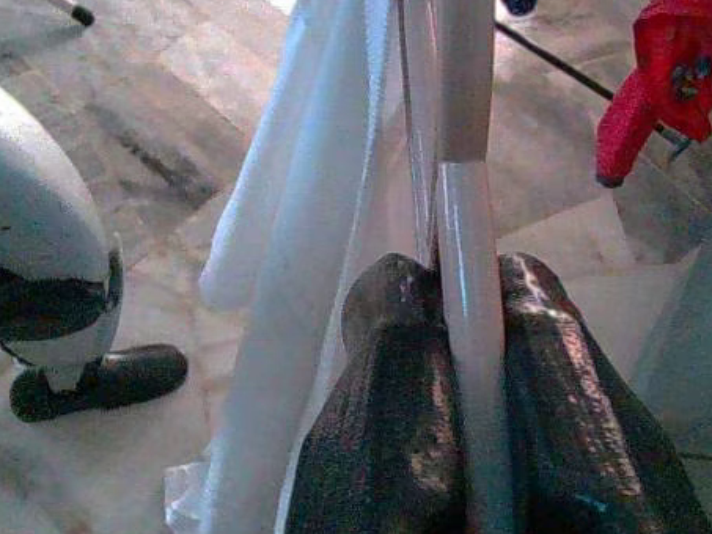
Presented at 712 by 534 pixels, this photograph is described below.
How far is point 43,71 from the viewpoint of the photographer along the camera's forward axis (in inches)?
38.91

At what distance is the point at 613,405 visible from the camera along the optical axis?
0.201 ft

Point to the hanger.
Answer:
[467, 236]

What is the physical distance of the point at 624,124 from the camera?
0.74m

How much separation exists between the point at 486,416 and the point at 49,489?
2.554ft

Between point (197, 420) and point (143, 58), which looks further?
point (143, 58)

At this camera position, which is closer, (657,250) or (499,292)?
(499,292)

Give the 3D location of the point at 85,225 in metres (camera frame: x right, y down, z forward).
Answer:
(-0.178, -0.028, 0.432)

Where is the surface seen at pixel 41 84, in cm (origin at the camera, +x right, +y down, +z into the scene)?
(-47.0, -27.6, 97.7)

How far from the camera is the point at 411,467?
57 mm

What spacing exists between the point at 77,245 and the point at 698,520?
17.09 inches

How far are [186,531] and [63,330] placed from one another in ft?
1.14

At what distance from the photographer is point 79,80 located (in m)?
0.99

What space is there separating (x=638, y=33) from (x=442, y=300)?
0.67 meters

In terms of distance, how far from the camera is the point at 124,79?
1.01 meters

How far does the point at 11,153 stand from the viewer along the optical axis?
1.147ft

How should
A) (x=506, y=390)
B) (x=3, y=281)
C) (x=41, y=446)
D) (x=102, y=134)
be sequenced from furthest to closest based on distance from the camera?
1. (x=102, y=134)
2. (x=41, y=446)
3. (x=3, y=281)
4. (x=506, y=390)

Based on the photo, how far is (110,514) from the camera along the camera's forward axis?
72.1 cm
